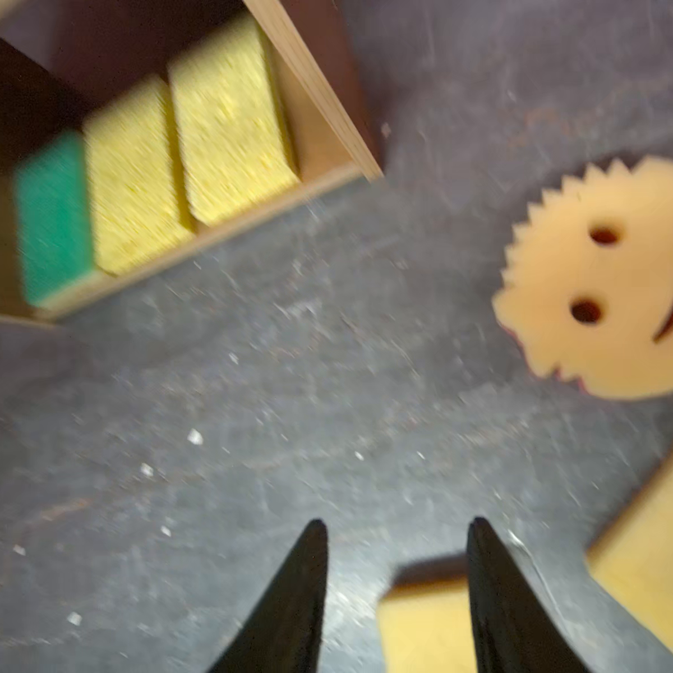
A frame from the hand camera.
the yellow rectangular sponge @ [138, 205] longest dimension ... 0.126 meters.
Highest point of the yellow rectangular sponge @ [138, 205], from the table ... 0.038 meters.
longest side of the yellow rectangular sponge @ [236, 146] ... 0.128 meters.
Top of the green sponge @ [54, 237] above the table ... 0.042 meters.
